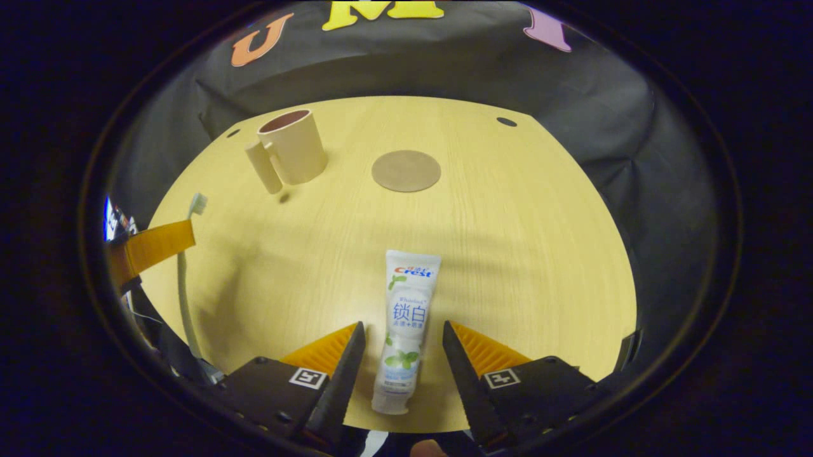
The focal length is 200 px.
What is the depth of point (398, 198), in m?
0.23
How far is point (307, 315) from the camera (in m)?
0.15
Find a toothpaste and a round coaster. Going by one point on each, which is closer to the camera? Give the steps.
Toothpaste: at (413, 268), depth: about 16.4 cm
Round coaster: at (404, 169), depth: about 26.2 cm
Comparison: 16.4 < 26.2
Answer: toothpaste
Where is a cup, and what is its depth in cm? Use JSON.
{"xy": [286, 151], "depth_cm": 20.0}
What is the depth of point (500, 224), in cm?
21.2
